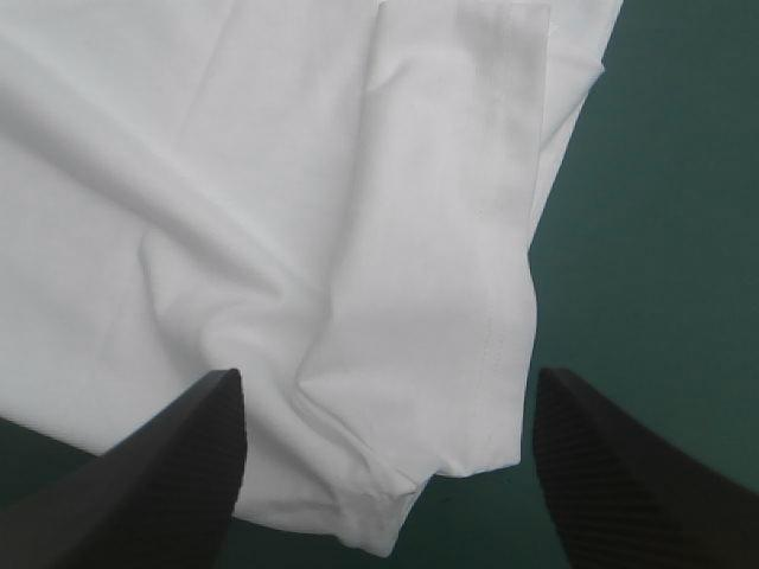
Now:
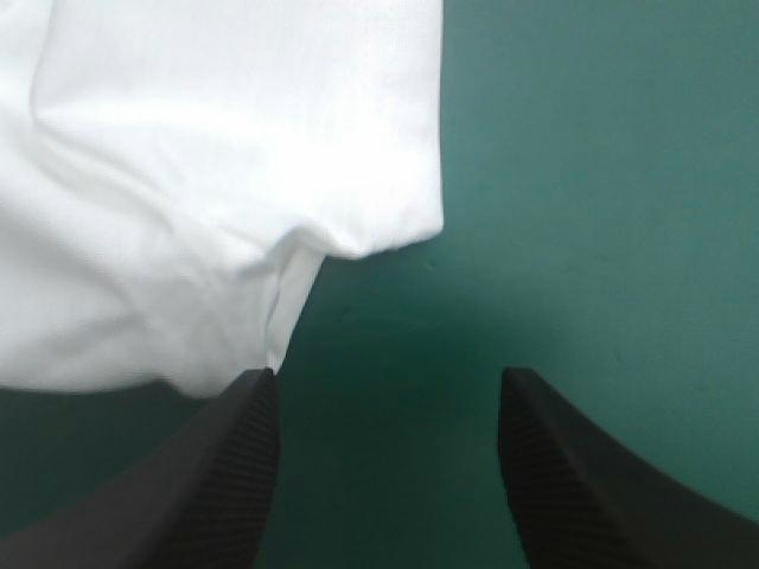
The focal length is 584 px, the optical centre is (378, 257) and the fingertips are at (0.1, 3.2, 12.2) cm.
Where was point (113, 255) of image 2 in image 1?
[332, 475]
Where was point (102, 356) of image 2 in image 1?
[304, 517]
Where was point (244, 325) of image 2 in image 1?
[393, 520]
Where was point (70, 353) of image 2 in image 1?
[285, 511]
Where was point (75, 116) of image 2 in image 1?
[320, 388]
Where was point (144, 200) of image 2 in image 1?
[353, 446]
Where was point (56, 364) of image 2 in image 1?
[273, 514]
